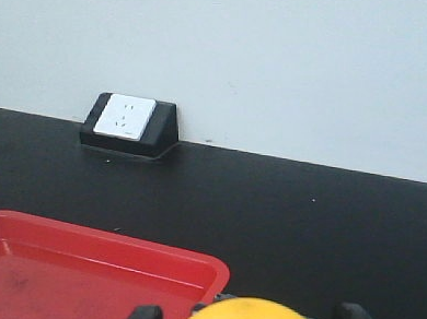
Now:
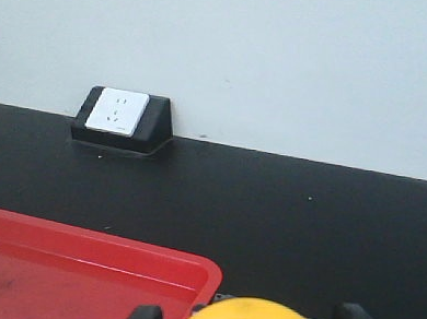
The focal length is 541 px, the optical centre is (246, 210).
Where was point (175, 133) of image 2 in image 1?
[181, 138]
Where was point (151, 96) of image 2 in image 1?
[158, 102]
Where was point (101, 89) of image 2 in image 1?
[109, 95]
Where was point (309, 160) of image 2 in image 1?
[312, 163]
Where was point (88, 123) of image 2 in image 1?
[96, 129]
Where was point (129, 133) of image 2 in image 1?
[137, 138]
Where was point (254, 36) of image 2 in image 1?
[258, 43]
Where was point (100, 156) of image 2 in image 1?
[108, 160]
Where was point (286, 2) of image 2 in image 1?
[289, 10]
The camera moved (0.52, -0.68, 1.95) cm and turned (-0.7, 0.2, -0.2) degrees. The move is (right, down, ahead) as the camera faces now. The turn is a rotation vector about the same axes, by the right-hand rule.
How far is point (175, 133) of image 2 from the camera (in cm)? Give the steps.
Same point in image 1: (181, 138)
Lens distortion: small
Corrected for the turn = (181, 138) rotated by (0.7, -0.2, 0.2) degrees = (179, 131)
Shift in x = 179 − 175 = 4 px, too small to triangulate
Estimated depth ≈ 96.3 cm
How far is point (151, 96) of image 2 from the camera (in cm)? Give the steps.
Same point in image 1: (158, 102)
Lens distortion: small
Corrected for the turn = (158, 102) rotated by (0.7, -0.2, 0.2) degrees = (156, 95)
Shift in x = 156 − 151 = 5 px, too small to triangulate
Estimated depth ≈ 92.7 cm
